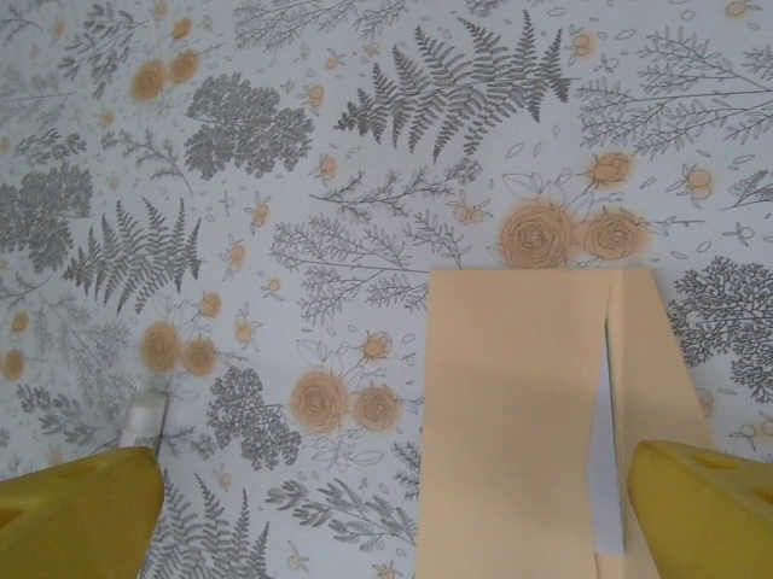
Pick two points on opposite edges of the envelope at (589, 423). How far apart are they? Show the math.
True size ≈ 14.7 cm
Endpoints: (424, 423), (705, 423)
Size in pixels = 705 - 424 = 281 px
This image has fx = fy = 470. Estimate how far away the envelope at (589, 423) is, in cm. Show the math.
Depth = focal length * true size / size in pixels = 470 * 14.7 / 281 = 24.6 cm
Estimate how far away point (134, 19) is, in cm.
43.7
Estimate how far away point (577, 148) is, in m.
0.276
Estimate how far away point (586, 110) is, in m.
0.278
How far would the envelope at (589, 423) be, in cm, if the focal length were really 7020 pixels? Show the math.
Depth = focal length * true size / size in pixels = 7020 * 14.7 / 281 = 367.2 cm
